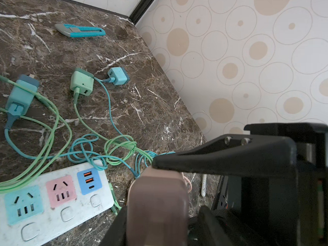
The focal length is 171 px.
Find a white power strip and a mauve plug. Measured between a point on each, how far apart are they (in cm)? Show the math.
White power strip: pixel (2, 218), depth ≈ 18.7 cm
Mauve plug: pixel (158, 202), depth ≈ 7.8 cm
Offset across the image ≈ 18.9 cm
Depth offset = 18.7 - 7.8 = 10.9 cm
Straight-line distance = √(offset across the image² + depth offset²) = √(18.9² + 10.9²) = 21.8 cm
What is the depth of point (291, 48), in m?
0.57
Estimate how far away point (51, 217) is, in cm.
21.8
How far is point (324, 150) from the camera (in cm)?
9.9
